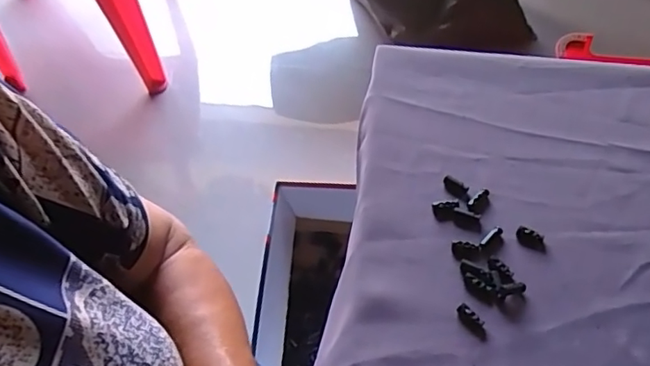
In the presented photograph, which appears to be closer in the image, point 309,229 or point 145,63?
point 309,229

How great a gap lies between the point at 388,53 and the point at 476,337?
0.319m

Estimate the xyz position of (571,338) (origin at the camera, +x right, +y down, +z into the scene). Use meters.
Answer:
(0.199, 0.126, 0.404)

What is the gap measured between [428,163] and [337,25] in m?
1.576

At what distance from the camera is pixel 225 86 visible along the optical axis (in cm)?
236.3

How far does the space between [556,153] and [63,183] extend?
0.418 m

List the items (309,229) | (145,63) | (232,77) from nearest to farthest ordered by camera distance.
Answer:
(309,229) < (145,63) < (232,77)

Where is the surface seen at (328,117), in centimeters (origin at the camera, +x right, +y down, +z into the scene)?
(1.4, -17.3, 146.0)

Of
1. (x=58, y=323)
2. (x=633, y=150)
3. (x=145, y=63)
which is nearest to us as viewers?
(x=58, y=323)

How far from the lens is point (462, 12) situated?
4.692 ft

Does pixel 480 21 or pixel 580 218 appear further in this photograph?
pixel 480 21

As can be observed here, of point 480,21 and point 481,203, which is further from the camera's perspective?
point 480,21

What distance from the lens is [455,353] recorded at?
0.409 meters

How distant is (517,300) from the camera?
422mm

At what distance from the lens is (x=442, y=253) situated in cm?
45.6

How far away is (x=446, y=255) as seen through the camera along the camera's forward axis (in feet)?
1.488

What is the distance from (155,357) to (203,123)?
1753mm

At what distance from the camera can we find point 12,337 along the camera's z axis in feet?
0.729

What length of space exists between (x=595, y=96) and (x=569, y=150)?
8.5 cm

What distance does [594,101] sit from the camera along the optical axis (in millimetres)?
539

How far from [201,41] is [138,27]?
1.113m

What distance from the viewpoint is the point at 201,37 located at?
2.265 m

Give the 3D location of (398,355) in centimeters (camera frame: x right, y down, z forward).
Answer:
(5.8, 13.6, 41.1)
